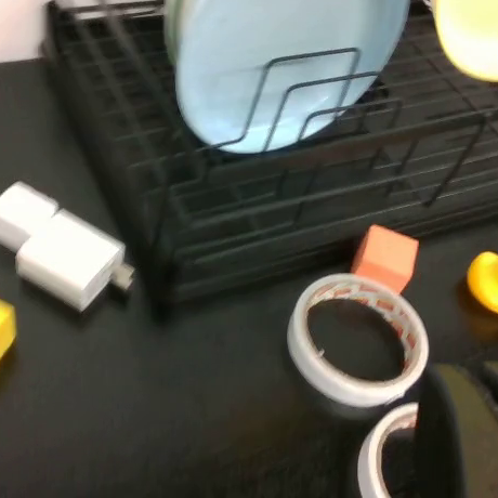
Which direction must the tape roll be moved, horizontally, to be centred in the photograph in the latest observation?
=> left
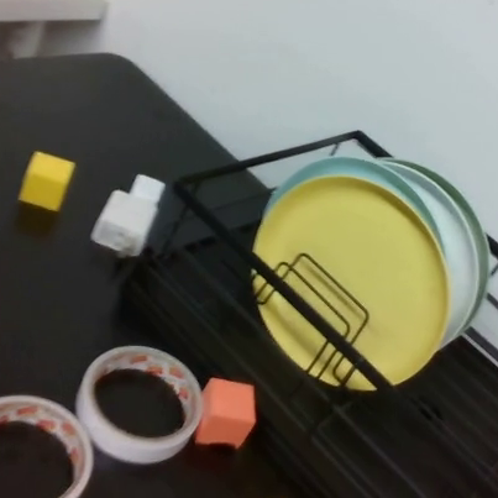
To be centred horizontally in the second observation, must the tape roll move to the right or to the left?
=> right
